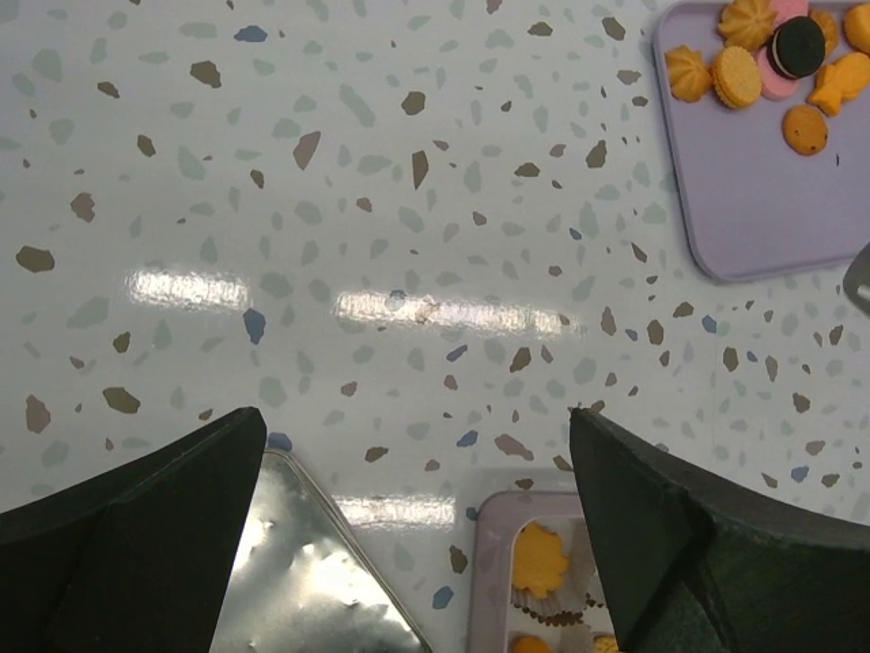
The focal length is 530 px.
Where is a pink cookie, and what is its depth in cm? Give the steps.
Pixel: (778, 87)
Edge pixels: (758, 65), (788, 96)
Apparent span = sqrt((788 - 758)**2 + (96 - 65)**2) = 43 px
True span ~ 3.7 cm
Depth = focal length * true span / apparent span = 530 * 3.7 / 43 = 45.6 cm
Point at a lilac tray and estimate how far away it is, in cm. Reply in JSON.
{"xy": [768, 211], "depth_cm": 42.7}
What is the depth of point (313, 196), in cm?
33.7
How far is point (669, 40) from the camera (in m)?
0.411
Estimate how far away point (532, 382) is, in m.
0.369
